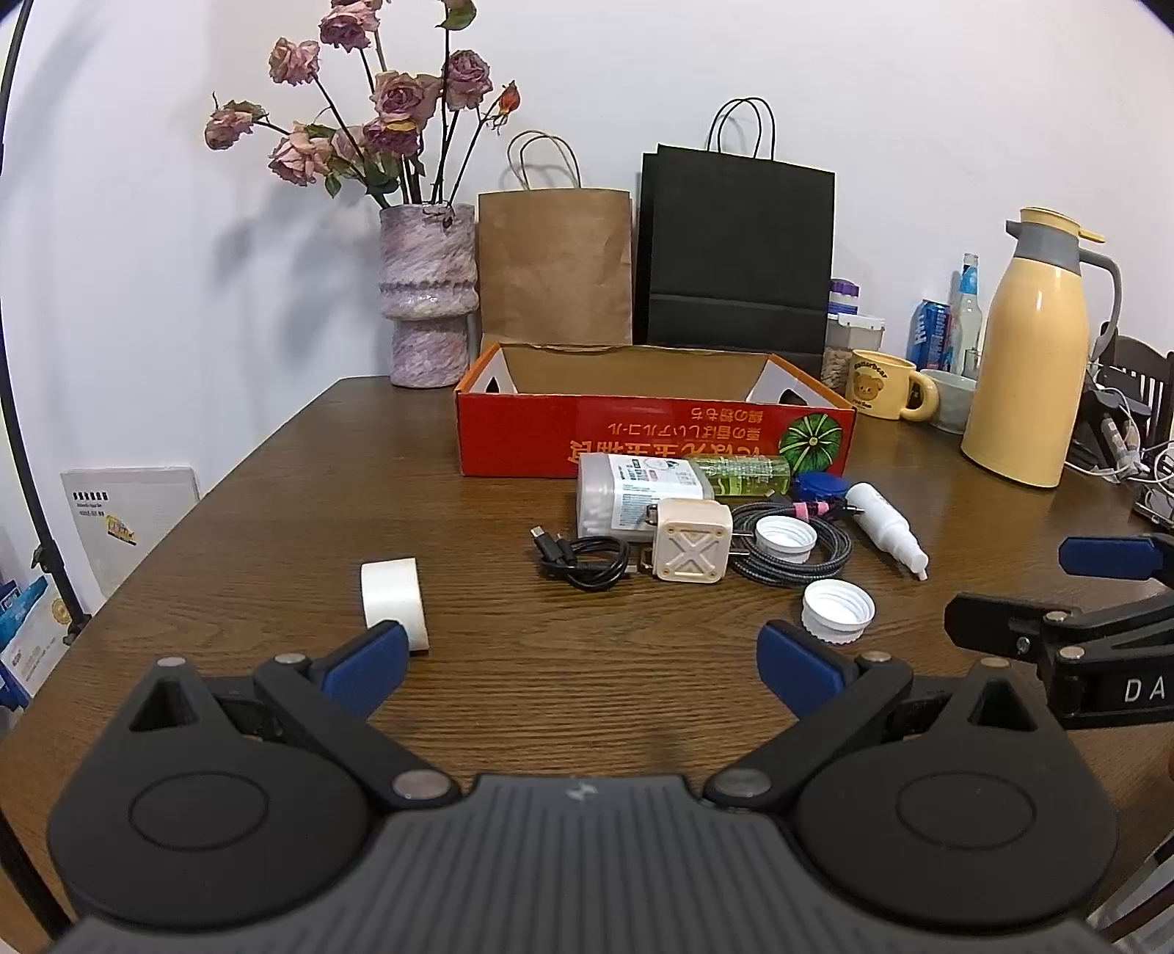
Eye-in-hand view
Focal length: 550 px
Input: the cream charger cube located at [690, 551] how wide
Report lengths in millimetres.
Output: approx. 44 millimetres
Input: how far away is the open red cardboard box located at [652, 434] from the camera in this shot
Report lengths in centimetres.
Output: approx. 42.3 centimetres
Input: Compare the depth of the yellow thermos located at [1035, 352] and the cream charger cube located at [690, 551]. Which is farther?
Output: the yellow thermos
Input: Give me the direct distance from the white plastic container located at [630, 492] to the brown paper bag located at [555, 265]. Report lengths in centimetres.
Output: approx. 46.5 centimetres
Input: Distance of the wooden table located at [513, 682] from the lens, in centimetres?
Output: approx. 23.8 centimetres
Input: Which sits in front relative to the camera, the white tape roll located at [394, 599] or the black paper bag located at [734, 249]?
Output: the white tape roll
